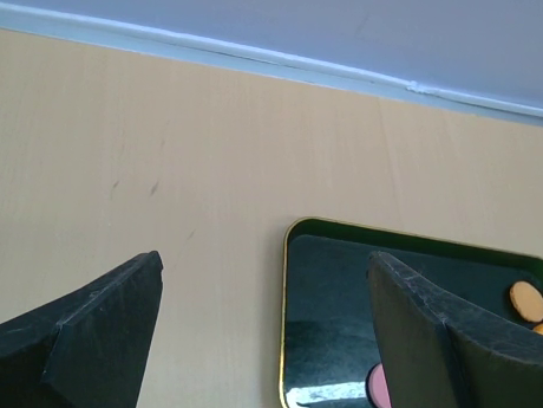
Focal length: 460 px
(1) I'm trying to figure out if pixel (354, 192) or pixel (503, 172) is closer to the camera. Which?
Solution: Pixel (354, 192)
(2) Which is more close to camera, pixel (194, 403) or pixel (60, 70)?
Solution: Pixel (194, 403)
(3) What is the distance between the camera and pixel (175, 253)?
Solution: 39.4 cm
